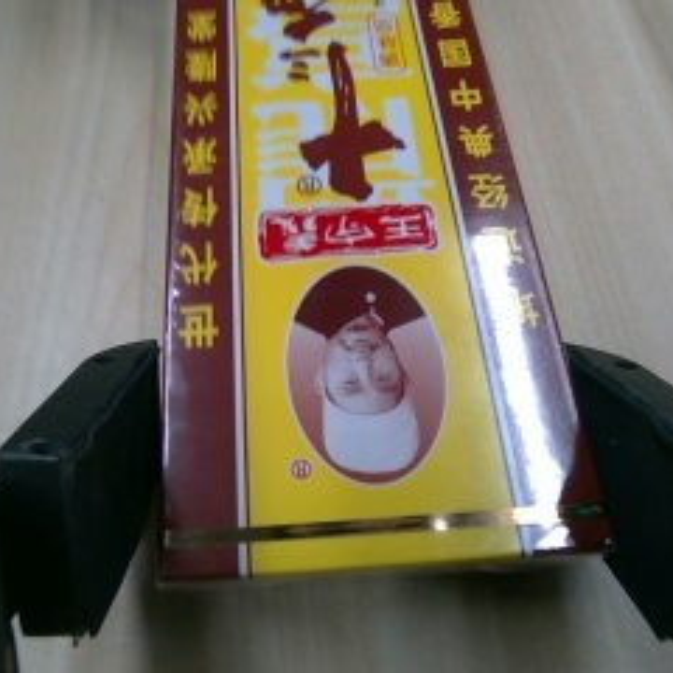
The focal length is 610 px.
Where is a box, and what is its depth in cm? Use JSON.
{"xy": [379, 447], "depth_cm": 7.4}
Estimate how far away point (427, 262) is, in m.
0.08
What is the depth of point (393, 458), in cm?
7.4
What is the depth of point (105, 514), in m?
0.07
